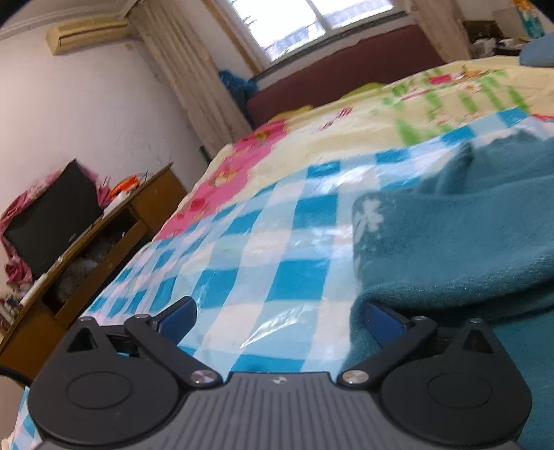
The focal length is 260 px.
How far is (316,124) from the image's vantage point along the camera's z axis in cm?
79.5

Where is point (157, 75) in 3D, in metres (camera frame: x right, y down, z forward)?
(-1.131, -1.552, 1.845)

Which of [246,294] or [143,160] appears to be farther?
[143,160]

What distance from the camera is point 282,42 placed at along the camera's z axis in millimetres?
1779

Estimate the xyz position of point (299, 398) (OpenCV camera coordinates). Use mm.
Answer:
(5, 37, 53)

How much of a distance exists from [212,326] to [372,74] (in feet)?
6.260

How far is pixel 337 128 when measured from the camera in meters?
0.552

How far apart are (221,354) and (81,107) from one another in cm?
200.1

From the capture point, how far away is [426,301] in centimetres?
12.9

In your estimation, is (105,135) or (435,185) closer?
(435,185)

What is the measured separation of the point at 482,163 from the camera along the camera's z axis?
0.696ft

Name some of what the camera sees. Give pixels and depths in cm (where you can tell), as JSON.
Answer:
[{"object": "sweater", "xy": [461, 235]}, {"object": "dark TV", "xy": [52, 218]}, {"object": "bare sheet", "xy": [263, 256], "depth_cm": 29.0}]

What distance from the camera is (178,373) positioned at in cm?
6.0

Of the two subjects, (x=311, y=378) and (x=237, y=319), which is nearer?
(x=311, y=378)

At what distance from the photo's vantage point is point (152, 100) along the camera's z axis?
5.875 feet

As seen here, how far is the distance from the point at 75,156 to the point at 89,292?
1.001m

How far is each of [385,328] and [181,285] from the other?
0.926 ft

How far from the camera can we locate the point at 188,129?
2.096m
